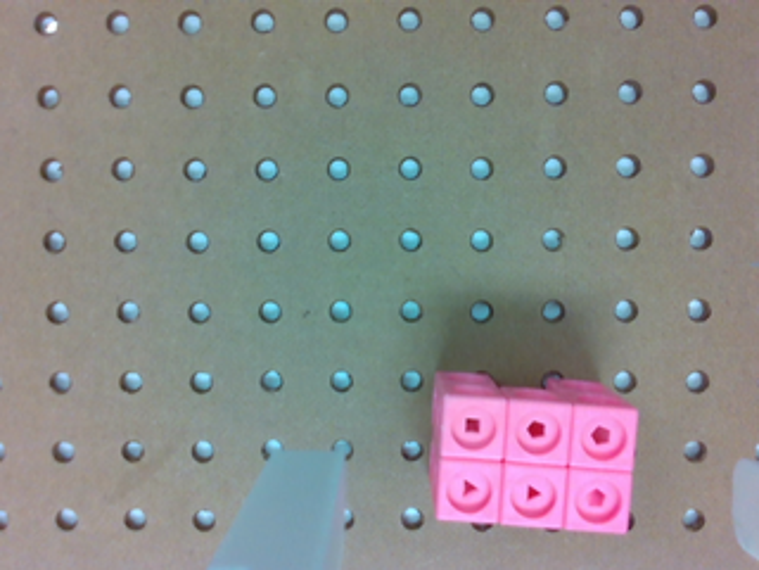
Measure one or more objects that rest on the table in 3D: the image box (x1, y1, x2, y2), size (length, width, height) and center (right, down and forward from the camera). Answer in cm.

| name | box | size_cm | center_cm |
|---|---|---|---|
| pink plastic block | [434, 373, 508, 461] | [2.1, 2.0, 4.0] | [2.8, 4.1, 24.1] |

